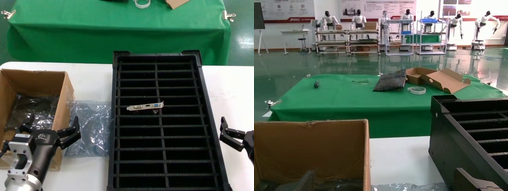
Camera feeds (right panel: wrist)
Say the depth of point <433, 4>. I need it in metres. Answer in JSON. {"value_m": 7.169}
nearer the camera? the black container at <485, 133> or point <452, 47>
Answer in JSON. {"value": "black container at <485, 133>"}
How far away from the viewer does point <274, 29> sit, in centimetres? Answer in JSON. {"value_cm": 709.7}
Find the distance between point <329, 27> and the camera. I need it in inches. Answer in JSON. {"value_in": 271.5}
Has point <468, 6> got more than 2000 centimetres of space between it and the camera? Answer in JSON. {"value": false}
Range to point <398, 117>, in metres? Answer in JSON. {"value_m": 0.917}
